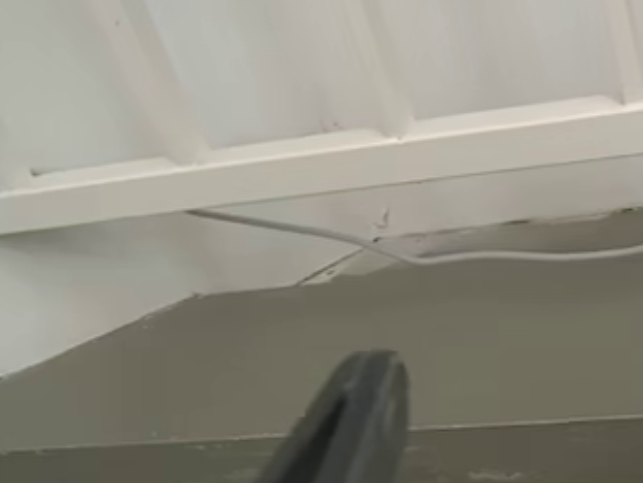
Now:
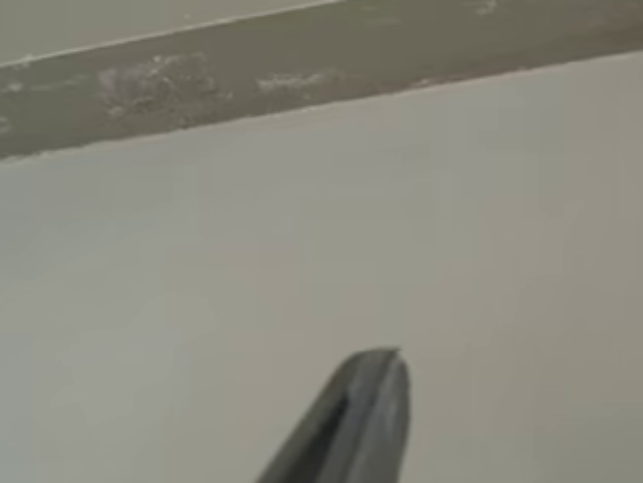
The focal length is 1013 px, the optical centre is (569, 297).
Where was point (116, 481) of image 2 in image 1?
out of view
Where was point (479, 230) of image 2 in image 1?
out of view
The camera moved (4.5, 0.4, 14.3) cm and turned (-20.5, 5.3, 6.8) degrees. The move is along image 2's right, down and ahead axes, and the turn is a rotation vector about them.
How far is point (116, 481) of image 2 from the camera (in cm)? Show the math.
In image 1: out of view, so can't triangulate
Depth: about 52.4 cm
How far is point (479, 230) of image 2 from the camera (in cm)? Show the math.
In image 1: out of view, so can't triangulate
Depth: about 56.2 cm
